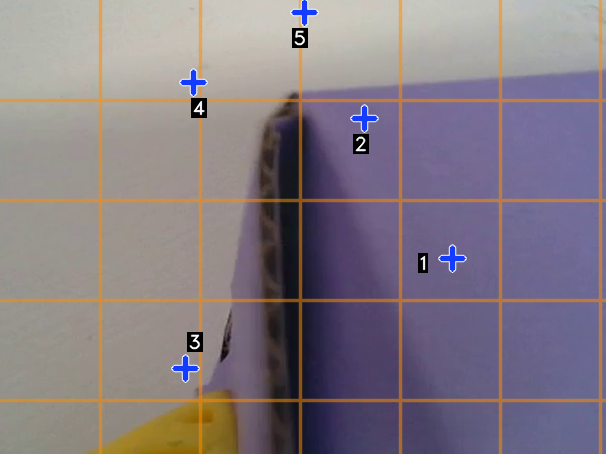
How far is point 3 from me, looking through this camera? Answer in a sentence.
In this image, the depth of point 3 is roughly 126mm.
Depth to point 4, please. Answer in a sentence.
By my estimate, point 4 is 161mm from the camera.
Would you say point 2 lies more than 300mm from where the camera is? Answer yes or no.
No.
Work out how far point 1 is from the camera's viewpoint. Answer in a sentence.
Point 1 has a depth from the camera of 156mm.
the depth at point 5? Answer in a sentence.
The camera sees point 5 at a depth of 189mm.
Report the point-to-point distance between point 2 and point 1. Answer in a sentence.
From point 2 to point 1 it is 54mm.
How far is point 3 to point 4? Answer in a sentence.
Point 3 and point 4 are 88mm apart.
